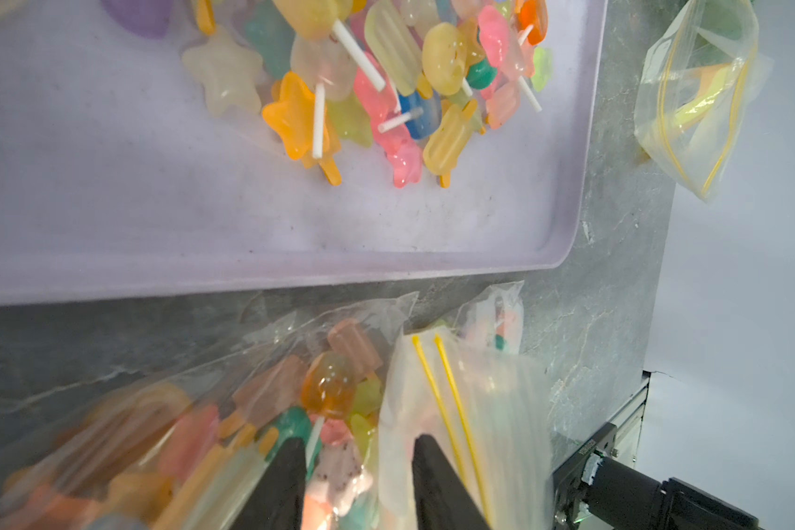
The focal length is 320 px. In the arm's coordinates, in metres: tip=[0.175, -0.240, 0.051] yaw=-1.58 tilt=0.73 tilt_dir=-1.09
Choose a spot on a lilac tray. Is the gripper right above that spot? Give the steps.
Lilac tray: pixel (79, 190)
Where the gripper would land: (315, 422)
Offset right in the picture ≈ -0.057 m
Offset up in the picture ≈ 0.071 m
Picture right, in the arm's axes = (cos(yaw), sin(yaw)) = (cos(-1.58), sin(-1.58)) = (-0.009, -1.000)
Picture up, in the arm's axes = (-sin(yaw), cos(yaw)) = (1.000, -0.009)
Move = offset right × picture right + offset up × picture up = -0.057 × (-0.009, -1.000) + 0.071 × (1.000, -0.009) = (0.072, 0.056) m
New position = tip + move = (0.175, -0.240) + (0.072, 0.056) = (0.247, -0.184) m
Length of the move = √(0.072² + 0.056²) = 0.091 m
Lined up (within 0.02 m)? 0.091 ≥ 0.02, so no
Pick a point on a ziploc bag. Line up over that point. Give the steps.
Ziploc bag: pixel (705, 71)
Where the gripper would land: (315, 422)
Offset right in the picture ≈ 0.384 m
Offset up in the picture ≈ 0.193 m
Picture right, in the arm's axes = (cos(yaw), sin(yaw)) = (cos(-1.58), sin(-1.58)) = (-0.009, -1.000)
Picture up, in the arm's axes = (-sin(yaw), cos(yaw)) = (1.000, -0.009)
Move = offset right × picture right + offset up × picture up = 0.384 × (-0.009, -1.000) + 0.193 × (1.000, -0.009) = (0.190, -0.386) m
New position = tip + move = (0.175, -0.240) + (0.190, -0.386) = (0.365, -0.626) m
Length of the move = √(0.190² + (-0.386)²) = 0.430 m
Lined up to begin with (within 0.02 m)? 0.430 ≥ 0.02, so no
